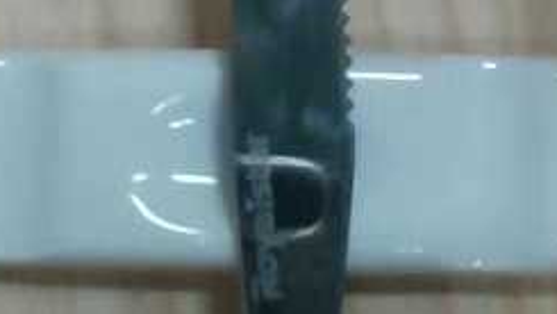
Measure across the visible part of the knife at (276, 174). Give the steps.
Real span: about 1.7 cm
Endpoints: (233, 174), (353, 174)
Apparent span = 353 - 233 = 120 px
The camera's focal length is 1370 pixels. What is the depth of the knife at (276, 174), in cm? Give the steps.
Distance = focal length * real span / apparent span = 1370 * 1.7 / 120 = 19.4 cm
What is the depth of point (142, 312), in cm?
21.2
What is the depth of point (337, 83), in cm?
20.1
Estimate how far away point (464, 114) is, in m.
0.206
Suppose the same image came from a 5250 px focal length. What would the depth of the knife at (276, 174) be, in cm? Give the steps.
Distance = focal length * real span / apparent span = 5250 * 1.7 / 120 = 74.4 cm
